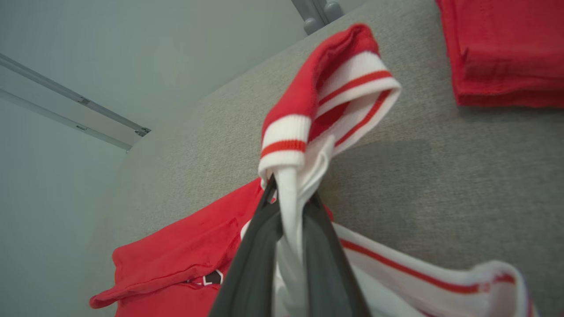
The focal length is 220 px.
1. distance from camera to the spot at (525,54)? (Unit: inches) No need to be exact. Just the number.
4
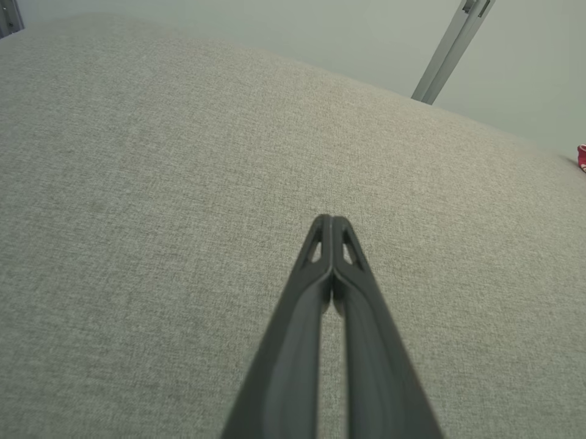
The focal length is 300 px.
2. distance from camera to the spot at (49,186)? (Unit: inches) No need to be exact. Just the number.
7
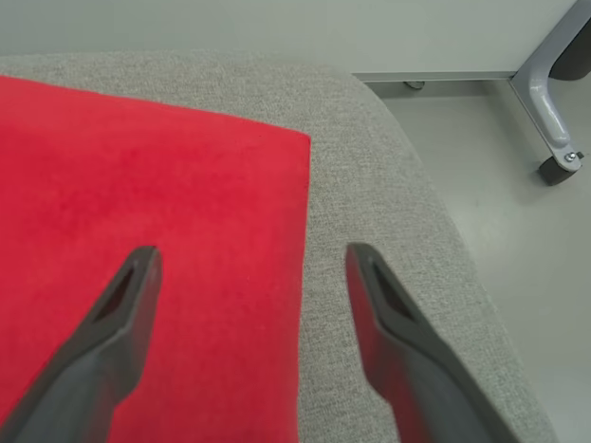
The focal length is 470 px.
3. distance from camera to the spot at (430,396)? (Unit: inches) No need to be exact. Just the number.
3
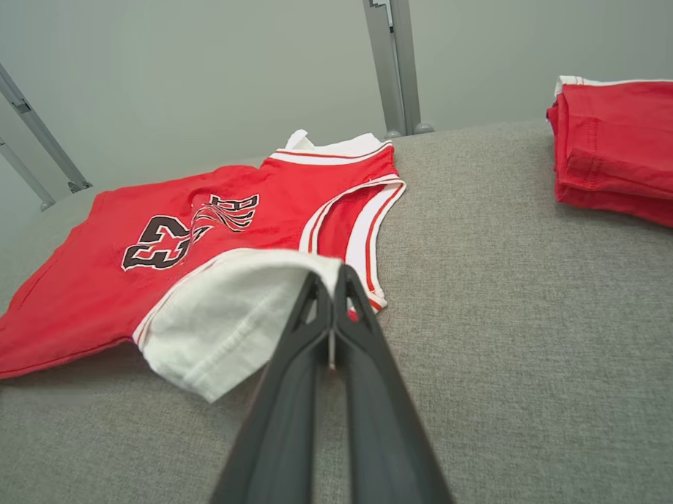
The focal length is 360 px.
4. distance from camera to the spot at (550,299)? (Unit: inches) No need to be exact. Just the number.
8
